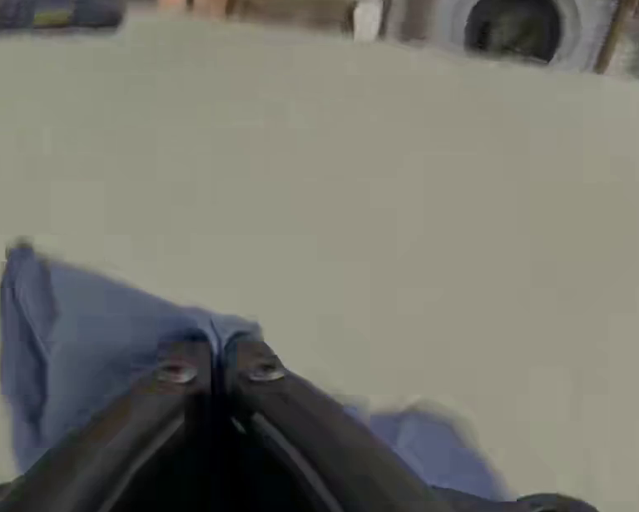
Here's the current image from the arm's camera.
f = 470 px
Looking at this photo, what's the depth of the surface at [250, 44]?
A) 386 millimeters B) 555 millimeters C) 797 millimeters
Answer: C)
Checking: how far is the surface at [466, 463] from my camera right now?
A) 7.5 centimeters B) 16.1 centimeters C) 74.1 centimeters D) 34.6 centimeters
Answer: D)
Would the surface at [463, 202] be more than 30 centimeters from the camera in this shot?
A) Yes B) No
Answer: A)
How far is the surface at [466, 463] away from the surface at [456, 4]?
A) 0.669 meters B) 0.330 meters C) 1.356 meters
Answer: C)
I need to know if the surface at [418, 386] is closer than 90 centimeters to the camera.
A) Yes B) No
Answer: A)
